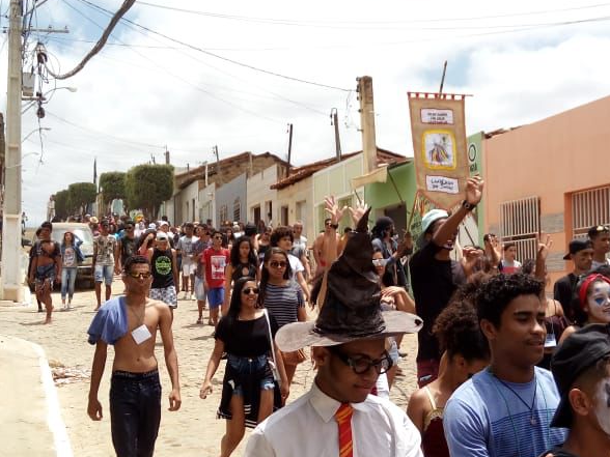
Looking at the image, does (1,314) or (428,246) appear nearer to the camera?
(428,246)

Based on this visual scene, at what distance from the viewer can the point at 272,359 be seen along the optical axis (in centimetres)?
685

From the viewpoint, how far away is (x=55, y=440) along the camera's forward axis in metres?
7.77

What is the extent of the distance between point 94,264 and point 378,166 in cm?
1224

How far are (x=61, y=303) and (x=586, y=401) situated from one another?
63.0 ft

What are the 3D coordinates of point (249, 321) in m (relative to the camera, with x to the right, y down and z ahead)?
(-0.42, 0.72, 6.80)

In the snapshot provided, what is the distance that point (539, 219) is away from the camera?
18.8 meters

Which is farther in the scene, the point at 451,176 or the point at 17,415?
the point at 451,176

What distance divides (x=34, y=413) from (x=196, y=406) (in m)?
1.94

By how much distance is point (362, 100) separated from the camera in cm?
2648

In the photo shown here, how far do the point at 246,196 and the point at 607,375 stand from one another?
41.0 meters

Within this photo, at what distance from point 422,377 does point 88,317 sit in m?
13.3

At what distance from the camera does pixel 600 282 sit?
5055 millimetres

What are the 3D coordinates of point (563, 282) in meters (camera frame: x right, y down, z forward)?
(1.94, 0.40, 6.53)

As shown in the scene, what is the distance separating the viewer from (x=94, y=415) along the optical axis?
21.0 ft

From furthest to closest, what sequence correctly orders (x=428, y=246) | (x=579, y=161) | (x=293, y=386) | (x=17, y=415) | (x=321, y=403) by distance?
1. (x=579, y=161)
2. (x=293, y=386)
3. (x=17, y=415)
4. (x=428, y=246)
5. (x=321, y=403)

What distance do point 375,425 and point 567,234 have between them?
1618 centimetres

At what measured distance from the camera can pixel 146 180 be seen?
2608 inches

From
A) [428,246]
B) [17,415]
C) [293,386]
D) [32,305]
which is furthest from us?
[32,305]

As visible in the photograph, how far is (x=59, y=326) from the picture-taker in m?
16.3

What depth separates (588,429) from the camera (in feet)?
8.28

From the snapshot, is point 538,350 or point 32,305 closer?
point 538,350

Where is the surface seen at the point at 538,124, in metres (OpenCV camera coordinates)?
(5.09, -2.26, 19.06)
